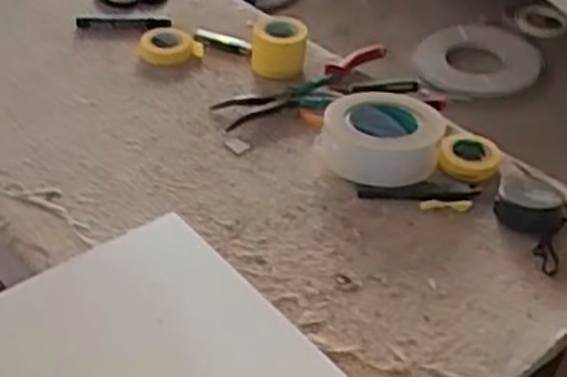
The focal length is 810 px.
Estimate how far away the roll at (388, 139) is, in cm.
87.4
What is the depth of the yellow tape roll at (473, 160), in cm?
86.2
